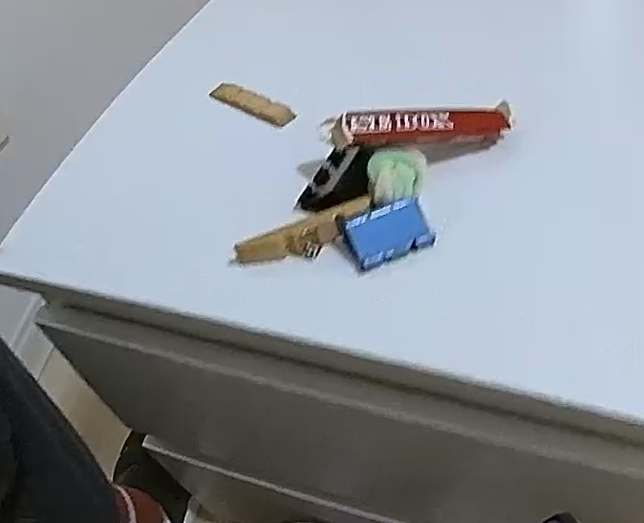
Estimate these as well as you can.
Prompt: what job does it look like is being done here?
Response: maybe clearing up some small items

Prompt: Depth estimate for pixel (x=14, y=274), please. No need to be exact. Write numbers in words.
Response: Twenty-six centimetres

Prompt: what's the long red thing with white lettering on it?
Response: it looks like a red wrapper or packet, maybe from a snack bar.

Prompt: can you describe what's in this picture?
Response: a small pile of colorful wrappers and bits sits on a white surface with drawers below, and part of someone's leg shows at the lower left.

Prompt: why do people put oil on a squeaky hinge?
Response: oil cuts down the friction between the metal parts so they move smoothly and quietly.

